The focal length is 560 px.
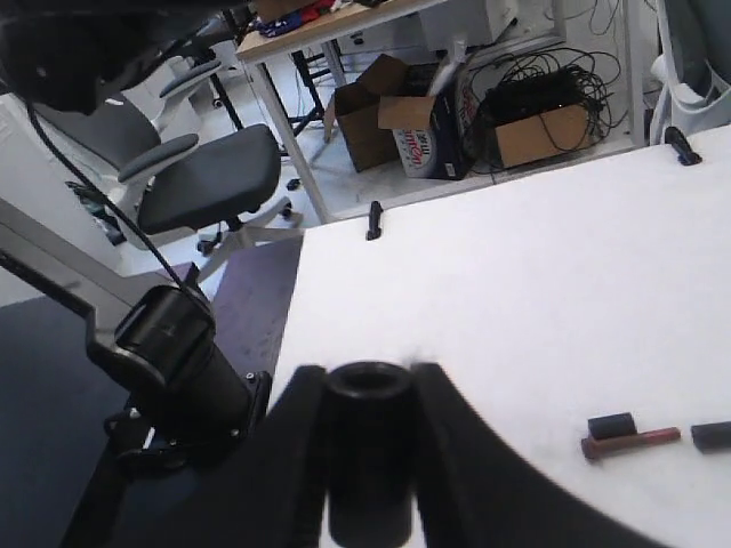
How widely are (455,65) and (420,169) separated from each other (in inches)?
18.31

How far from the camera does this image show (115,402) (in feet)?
2.186

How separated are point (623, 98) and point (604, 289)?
1.952 metres

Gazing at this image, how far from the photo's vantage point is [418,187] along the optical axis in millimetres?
2312

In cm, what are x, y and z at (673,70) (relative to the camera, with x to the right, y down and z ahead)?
(59.2, -34.3, 108.7)

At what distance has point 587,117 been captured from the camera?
1.974m

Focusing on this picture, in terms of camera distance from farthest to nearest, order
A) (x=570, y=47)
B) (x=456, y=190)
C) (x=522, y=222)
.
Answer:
(x=570, y=47), (x=456, y=190), (x=522, y=222)

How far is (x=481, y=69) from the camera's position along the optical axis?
9.478 feet

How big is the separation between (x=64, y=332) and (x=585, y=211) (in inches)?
29.35

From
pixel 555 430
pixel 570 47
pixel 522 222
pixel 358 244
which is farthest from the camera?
pixel 570 47

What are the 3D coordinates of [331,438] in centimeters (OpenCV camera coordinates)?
(-0.7, 3.6, 10.6)

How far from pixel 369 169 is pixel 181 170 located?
0.876 m

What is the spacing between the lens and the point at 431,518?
0.315 feet

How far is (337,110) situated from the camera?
8.295 ft

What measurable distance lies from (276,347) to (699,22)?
101.5 centimetres

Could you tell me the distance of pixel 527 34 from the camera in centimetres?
311.8

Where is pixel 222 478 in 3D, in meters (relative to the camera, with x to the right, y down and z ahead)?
(-0.019, 0.031, 0.075)

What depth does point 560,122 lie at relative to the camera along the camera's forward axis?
1984 millimetres

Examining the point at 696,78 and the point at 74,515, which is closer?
the point at 74,515

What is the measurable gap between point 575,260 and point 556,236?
4.9cm

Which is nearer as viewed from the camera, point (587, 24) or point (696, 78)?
point (696, 78)

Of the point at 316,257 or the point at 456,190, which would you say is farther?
the point at 456,190

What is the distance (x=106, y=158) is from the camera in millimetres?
1777
